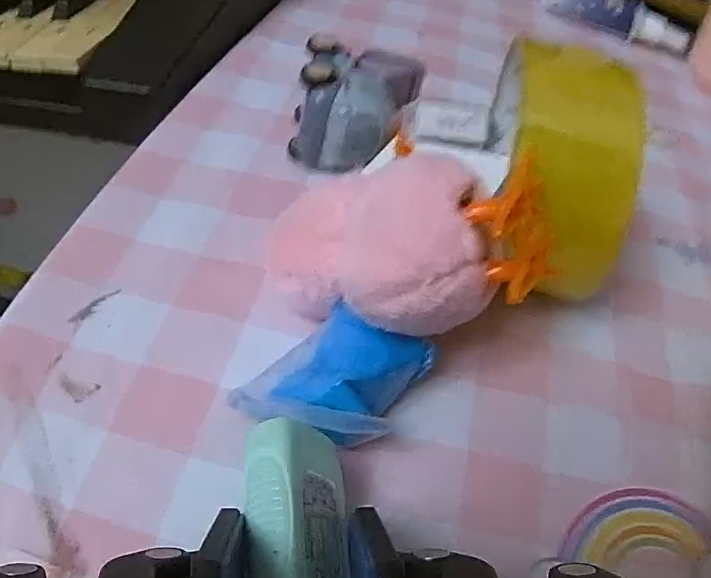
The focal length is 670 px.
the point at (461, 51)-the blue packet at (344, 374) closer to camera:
the blue packet at (344, 374)
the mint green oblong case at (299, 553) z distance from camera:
0.126m
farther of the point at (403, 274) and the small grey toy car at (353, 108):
the small grey toy car at (353, 108)
